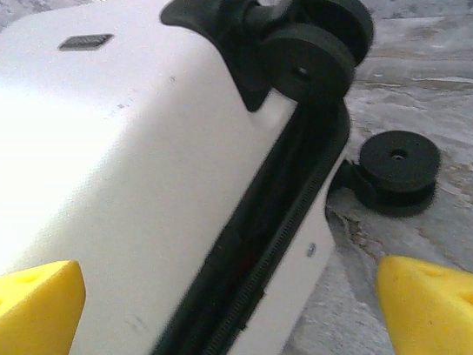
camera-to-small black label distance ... 8.4 inches.
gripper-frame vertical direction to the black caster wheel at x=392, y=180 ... Down.
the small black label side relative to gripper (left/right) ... Left.
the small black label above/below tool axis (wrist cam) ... Up 1.6 inches.
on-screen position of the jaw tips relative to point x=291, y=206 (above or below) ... Below.
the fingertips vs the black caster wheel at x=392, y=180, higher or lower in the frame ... Lower.
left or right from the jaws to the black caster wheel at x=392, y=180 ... Right.
